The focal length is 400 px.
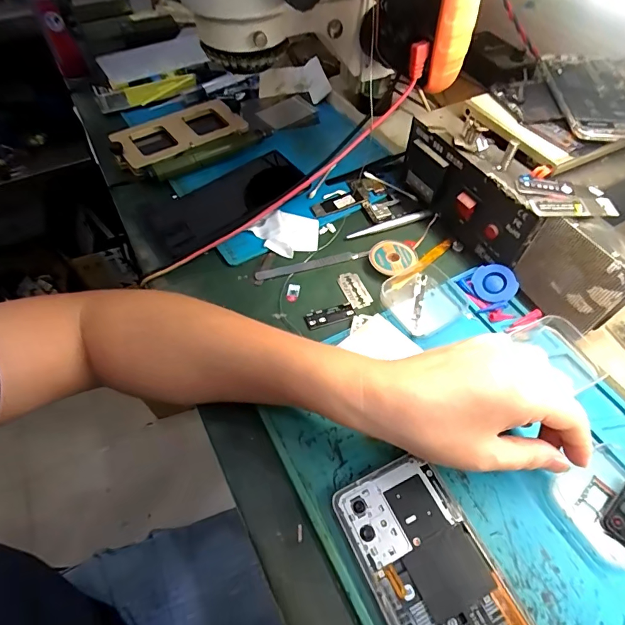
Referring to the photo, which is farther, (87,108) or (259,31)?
(87,108)

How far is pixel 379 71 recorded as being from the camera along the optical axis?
0.453 meters

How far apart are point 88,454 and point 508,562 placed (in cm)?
110.1

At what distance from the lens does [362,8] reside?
1.297ft

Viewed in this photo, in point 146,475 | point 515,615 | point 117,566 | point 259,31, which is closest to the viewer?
point 515,615

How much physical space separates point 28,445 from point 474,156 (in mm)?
1223

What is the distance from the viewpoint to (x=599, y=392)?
312 mm

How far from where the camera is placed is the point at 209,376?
27.2cm

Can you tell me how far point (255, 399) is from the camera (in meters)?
0.281

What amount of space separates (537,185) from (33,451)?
125.3 cm

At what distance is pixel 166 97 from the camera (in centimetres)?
56.1

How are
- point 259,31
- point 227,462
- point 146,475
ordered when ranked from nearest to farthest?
point 227,462
point 259,31
point 146,475

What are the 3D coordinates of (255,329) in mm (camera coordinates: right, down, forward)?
(-39, 12, 276)

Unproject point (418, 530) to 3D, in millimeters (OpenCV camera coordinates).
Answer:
(67, 137, 255)

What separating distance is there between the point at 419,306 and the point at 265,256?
0.519ft

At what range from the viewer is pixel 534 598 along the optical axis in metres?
0.241

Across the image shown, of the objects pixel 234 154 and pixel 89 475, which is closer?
pixel 234 154

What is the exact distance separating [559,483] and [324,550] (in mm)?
167

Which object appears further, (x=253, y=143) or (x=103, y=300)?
(x=253, y=143)

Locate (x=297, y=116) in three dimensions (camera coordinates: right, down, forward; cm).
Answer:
(-2.1, -26.1, 54.0)

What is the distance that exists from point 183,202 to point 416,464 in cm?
34.9

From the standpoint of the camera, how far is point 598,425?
0.298 metres

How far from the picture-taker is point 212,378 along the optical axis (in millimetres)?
273
